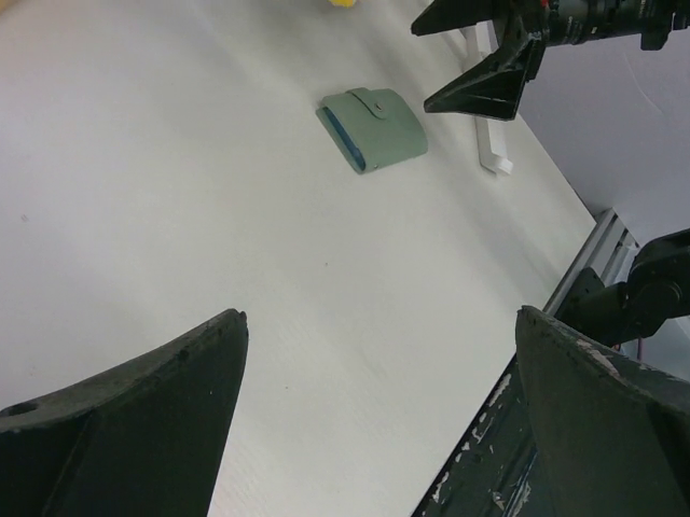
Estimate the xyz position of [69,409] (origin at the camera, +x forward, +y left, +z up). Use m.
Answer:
(0.077, 0.043, -0.024)

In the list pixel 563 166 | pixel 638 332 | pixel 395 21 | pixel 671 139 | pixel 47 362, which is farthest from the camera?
pixel 563 166

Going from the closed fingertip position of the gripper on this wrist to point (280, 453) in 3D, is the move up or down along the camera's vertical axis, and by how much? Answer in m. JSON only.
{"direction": "down", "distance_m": 0.097}

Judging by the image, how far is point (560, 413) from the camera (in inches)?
4.16

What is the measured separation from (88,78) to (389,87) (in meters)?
0.296

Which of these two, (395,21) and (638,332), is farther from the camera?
(395,21)

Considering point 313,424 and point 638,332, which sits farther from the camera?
point 638,332

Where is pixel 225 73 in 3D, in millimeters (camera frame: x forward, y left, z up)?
(383, 95, 149)

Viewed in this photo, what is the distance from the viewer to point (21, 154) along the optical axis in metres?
0.273

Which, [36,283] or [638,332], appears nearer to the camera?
[36,283]

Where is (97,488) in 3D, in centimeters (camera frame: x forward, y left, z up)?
(7.4, 3.8, -3.5)

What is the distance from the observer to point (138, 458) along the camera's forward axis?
0.281 feet

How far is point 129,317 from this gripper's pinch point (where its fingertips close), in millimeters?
176

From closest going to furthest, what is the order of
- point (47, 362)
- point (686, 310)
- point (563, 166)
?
point (47, 362), point (686, 310), point (563, 166)

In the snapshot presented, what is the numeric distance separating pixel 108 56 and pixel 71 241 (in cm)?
14.4

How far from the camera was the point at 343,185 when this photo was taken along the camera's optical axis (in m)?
0.403

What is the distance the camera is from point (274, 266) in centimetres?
33.2

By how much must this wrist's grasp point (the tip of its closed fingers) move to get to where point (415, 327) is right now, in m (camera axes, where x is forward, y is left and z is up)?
(0.231, -0.047, -0.038)

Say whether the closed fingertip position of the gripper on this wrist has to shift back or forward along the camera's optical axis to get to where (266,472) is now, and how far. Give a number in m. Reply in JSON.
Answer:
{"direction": "forward", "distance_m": 0.122}

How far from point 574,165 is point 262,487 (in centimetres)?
68.9

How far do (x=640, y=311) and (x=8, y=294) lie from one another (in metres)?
0.488

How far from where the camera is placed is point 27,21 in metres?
0.309

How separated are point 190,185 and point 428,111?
217 mm

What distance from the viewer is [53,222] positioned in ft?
0.874

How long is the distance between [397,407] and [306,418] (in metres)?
0.074

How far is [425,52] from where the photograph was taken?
23.02 inches

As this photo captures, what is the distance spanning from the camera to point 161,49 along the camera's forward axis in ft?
1.173
